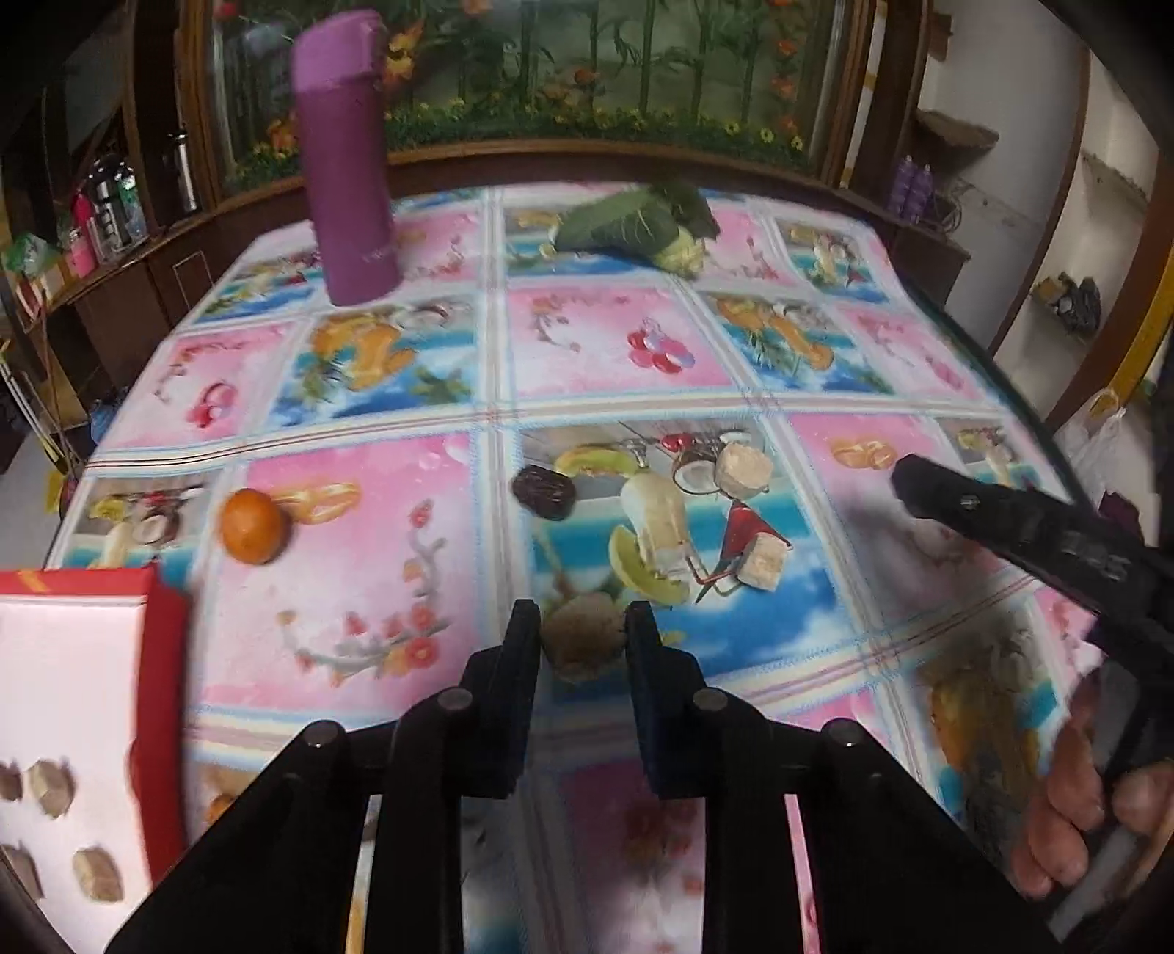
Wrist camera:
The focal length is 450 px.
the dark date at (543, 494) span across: 1.0 in
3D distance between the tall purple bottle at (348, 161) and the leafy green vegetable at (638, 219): 8.8 in
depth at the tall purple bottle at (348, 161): 8.0 in
